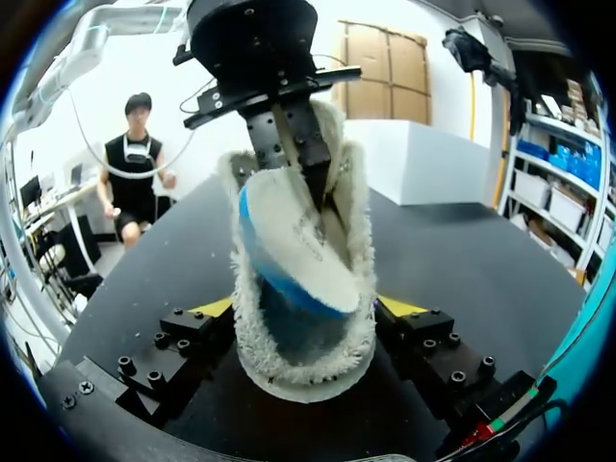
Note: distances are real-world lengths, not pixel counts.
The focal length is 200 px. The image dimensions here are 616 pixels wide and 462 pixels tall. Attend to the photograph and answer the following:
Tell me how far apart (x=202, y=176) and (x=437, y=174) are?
1571 mm

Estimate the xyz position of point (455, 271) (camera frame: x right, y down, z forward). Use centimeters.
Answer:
(14.6, 4.4, 16.2)

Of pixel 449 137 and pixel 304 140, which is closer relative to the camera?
pixel 304 140

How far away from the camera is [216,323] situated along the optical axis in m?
0.075

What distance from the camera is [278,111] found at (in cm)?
12.5

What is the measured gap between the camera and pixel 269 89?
0.362ft

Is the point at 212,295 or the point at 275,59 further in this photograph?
the point at 212,295

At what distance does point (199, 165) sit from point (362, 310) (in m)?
1.645

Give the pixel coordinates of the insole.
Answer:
[294, 245]

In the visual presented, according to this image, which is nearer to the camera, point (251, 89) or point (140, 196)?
point (251, 89)

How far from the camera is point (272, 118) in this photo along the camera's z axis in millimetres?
125

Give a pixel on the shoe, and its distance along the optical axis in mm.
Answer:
[303,371], 66 mm

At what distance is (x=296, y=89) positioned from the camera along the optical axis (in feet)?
0.372

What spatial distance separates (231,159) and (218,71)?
62 millimetres

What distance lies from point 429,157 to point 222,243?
340 millimetres

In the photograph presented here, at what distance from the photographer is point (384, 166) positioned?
34.9 centimetres

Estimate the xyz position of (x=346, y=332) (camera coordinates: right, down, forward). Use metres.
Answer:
(0.016, 0.044, 0.077)

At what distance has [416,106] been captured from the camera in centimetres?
120.5

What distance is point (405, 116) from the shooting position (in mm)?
1235
